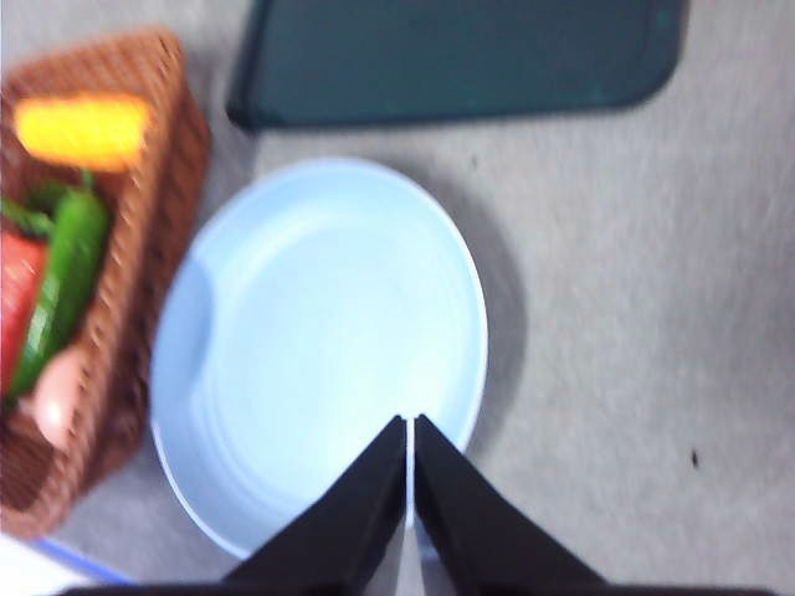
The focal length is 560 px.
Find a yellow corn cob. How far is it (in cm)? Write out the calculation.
Position in the image: (92, 130)
Edge pixels: (81, 94), (81, 167)
Apparent size = 167 - 94 = 73 px
Real size ~ 4.6 cm
Distance = focal length * real size / apparent size = 560 * 4.6 / 73 = 35.3 cm
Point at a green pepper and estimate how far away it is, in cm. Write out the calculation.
Position in the image: (81, 217)
Edge pixels: (46, 363), (89, 189)
Apparent size = sqrt((89 - 46)**2 + (363 - 189)**2) = 179 px
Real size ~ 11.4 cm
Distance = focal length * real size / apparent size = 560 * 11.4 / 179 = 35.7 cm
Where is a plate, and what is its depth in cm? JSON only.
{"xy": [324, 313], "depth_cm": 30.4}
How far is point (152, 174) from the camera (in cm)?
30.8
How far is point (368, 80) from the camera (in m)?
0.33
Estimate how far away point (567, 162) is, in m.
0.26
